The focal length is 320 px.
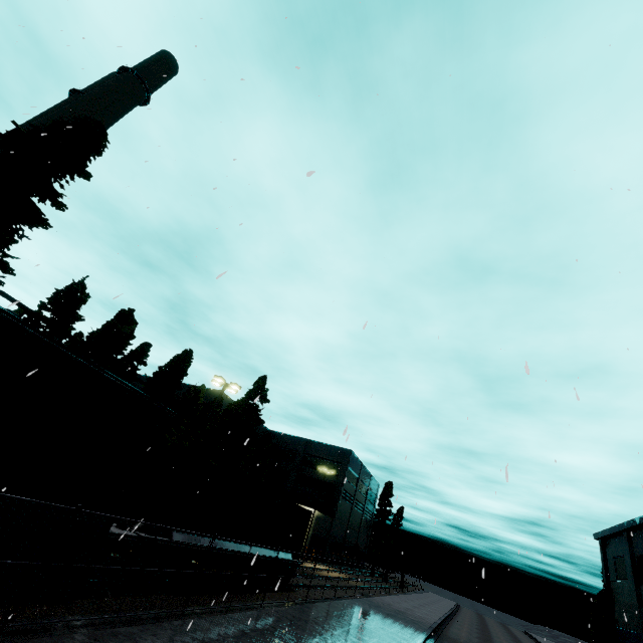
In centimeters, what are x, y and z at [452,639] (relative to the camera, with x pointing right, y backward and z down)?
(997, -2445, 2419)

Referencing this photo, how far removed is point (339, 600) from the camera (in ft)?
73.3

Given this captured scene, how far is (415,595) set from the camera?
4638 cm

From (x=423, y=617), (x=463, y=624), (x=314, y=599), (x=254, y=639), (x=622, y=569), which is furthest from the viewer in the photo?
(x=622, y=569)

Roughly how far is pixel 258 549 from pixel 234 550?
223cm

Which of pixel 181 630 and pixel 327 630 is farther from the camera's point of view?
pixel 327 630

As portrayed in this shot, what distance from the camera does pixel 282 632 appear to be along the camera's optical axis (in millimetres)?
11406

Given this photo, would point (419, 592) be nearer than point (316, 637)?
No

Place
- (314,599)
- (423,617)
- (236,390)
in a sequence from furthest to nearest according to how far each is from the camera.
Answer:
(423,617), (236,390), (314,599)

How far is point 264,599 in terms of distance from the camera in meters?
15.1

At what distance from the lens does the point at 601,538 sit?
47406mm

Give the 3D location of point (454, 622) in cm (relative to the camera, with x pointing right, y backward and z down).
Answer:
(1456, -3516, 3290)

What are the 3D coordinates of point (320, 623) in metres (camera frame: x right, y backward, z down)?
(-0.02, -14.32, 13.45)

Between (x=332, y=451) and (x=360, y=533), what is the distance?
19.3 metres

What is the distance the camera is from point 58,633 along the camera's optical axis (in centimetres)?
687

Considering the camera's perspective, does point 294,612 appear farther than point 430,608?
No

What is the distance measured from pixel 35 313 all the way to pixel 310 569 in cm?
3394

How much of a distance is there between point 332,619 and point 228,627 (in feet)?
27.2

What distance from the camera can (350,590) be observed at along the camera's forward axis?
27156 millimetres

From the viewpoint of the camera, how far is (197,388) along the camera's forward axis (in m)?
44.2

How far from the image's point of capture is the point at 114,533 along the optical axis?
903 cm

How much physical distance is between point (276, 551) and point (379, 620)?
8.89 metres

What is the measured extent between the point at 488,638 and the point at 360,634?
29.3 metres
